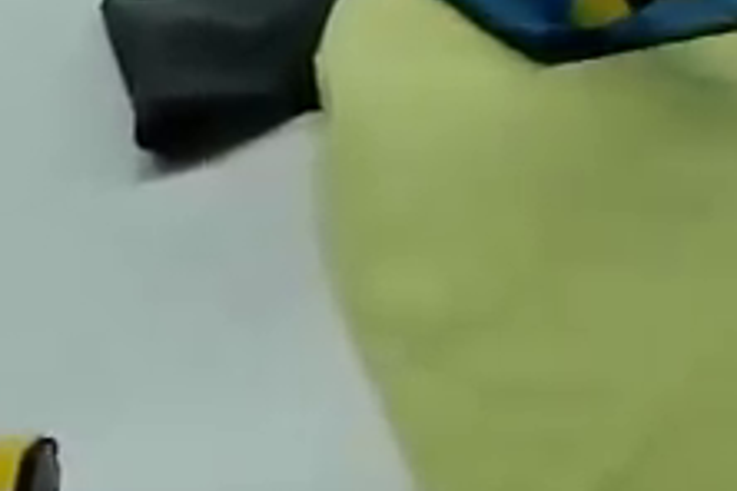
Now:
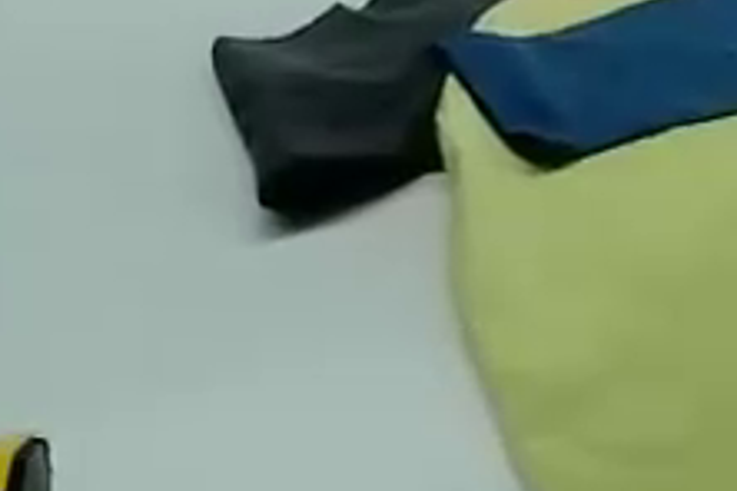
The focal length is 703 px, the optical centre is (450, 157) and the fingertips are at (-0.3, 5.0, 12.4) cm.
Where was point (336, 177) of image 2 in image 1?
[212, 116]
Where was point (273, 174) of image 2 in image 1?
[151, 115]
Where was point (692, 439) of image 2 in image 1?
[571, 376]
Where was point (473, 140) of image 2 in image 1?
[349, 79]
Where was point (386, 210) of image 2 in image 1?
[262, 149]
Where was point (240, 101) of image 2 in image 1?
[125, 49]
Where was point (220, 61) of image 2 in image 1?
[109, 14]
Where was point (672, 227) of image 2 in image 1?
[550, 160]
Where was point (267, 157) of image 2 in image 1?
[146, 100]
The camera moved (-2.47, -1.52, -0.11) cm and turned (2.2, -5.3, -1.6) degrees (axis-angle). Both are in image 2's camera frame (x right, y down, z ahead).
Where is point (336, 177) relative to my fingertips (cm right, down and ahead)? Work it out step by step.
Match in image 1: (212, 116)
Lens distortion: too large to triangulate
Depth ≈ 28.7 cm
Right of the camera = (x − centre x) × depth / focal length = (336 − 450) × 28.7 / 703 = -4.7 cm
Down from the camera = (y − centre y) × depth / focal length = (177 − 157) × 28.7 / 703 = 0.8 cm
From the fingertips = (right, down, depth) − fingertips = (-4.7, 0.8, 28.7) − (-0.3, 5.0, 12.4) = (-4.4, -4.2, 16.3) cm
Between the fingers? no
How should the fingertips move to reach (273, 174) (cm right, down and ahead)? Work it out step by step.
Match in image 1: (151, 115)
Lens distortion: too large to triangulate
Depth ≈ 27.7 cm
Right of the camera = (x − centre x) × depth / focal length = (273 − 450) × 27.7 / 703 = -7.0 cm
Down from the camera = (y − centre y) × depth / focal length = (174 − 157) × 27.7 / 703 = 0.7 cm
From the fingertips = (right, down, depth) − fingertips = (-7.0, 0.7, 27.7) − (-0.3, 5.0, 12.4) = (-6.7, -4.3, 15.3) cm
Between the fingers? no
